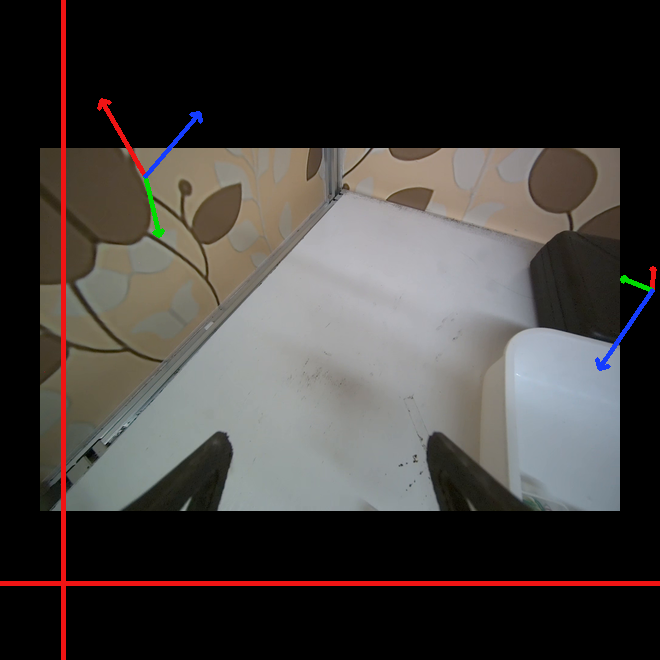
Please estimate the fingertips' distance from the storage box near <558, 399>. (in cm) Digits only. 30.5
